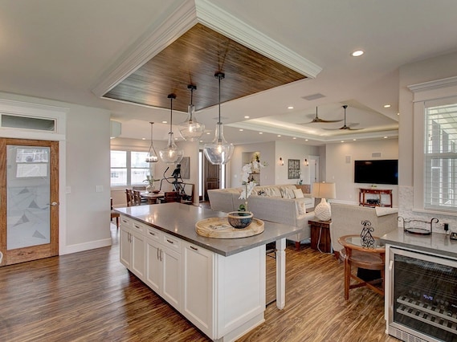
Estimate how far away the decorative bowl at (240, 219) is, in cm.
239.3
